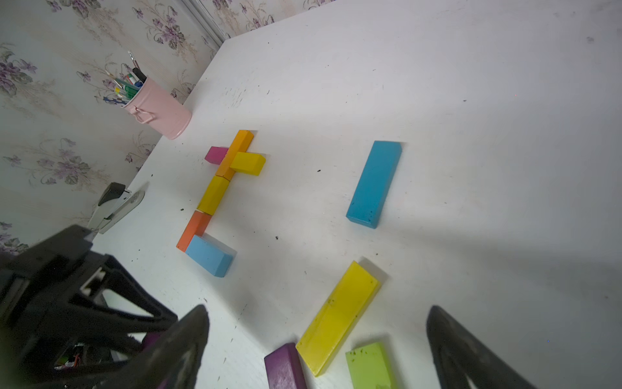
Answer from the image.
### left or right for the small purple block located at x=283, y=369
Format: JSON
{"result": "left"}

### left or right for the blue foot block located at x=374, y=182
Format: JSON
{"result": "right"}

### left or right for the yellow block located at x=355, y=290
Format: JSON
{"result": "right"}

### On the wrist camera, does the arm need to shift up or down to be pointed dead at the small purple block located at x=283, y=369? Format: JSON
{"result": "down"}

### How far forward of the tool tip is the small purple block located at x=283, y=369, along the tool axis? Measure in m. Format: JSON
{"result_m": 0.046}

